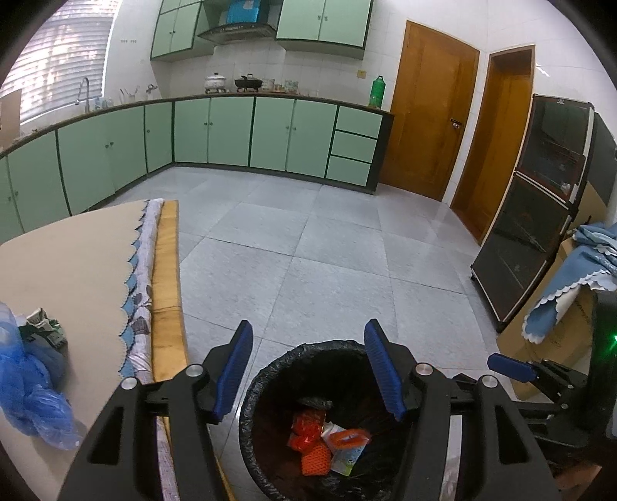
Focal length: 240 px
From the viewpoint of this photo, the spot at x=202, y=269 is 38 inches away.
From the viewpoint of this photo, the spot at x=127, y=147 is 54 inches away.
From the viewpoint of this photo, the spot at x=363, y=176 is 75 inches away.
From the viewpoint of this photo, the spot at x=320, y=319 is 33 inches away.
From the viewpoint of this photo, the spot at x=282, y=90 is 66 inches away.
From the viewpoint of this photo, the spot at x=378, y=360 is 4 inches away.
